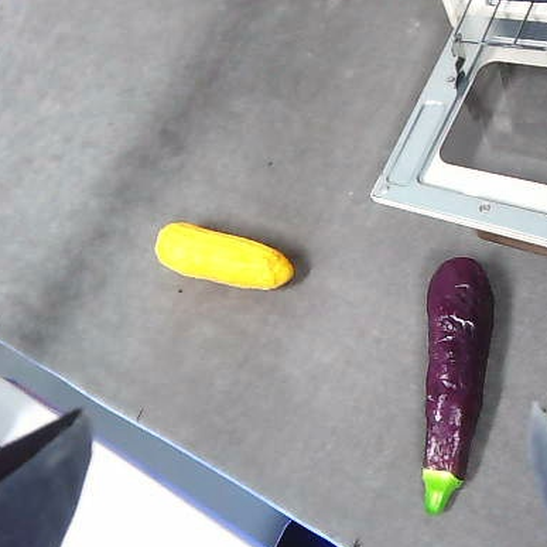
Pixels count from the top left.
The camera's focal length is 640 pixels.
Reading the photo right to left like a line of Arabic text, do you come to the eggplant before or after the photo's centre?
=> before
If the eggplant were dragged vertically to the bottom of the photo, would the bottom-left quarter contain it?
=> no
